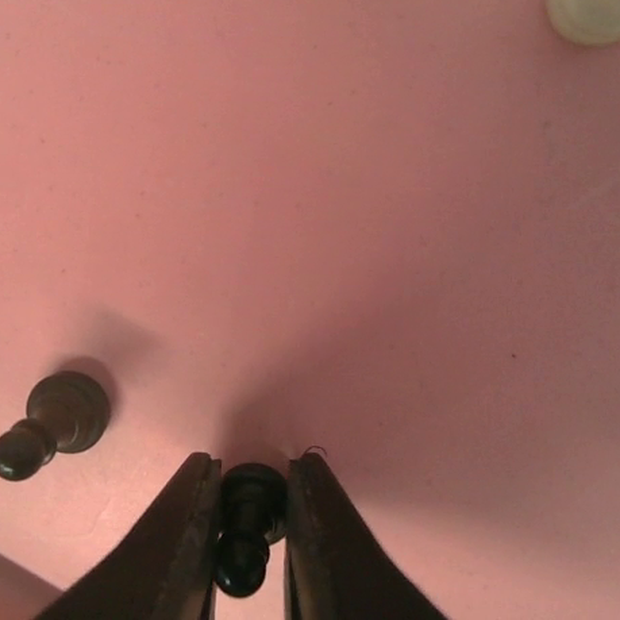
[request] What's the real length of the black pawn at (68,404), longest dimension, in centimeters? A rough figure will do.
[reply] About 2 centimeters
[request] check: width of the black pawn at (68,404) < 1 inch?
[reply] Yes
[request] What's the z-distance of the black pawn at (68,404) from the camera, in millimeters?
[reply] About 96 millimeters
